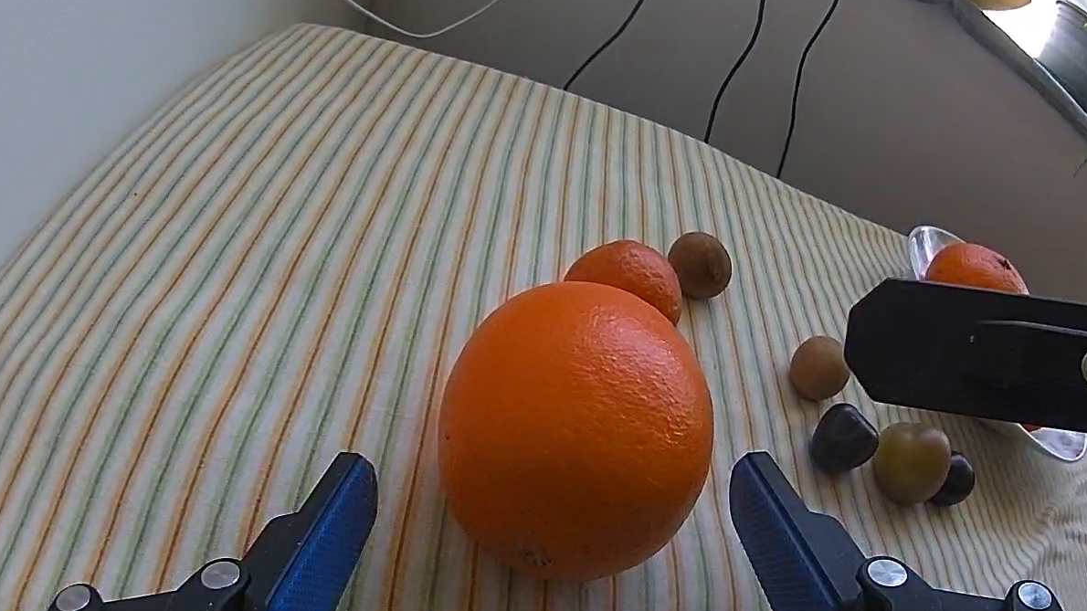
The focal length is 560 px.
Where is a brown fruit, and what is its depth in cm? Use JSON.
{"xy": [700, 266], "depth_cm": 21.5}
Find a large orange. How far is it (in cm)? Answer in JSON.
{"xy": [576, 430], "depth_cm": 10.1}
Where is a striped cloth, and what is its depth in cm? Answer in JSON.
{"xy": [273, 215], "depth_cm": 18.3}
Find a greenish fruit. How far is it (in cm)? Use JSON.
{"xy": [912, 462], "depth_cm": 17.6}
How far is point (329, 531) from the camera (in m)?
0.088
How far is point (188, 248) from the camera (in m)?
0.161
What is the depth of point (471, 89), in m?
0.284
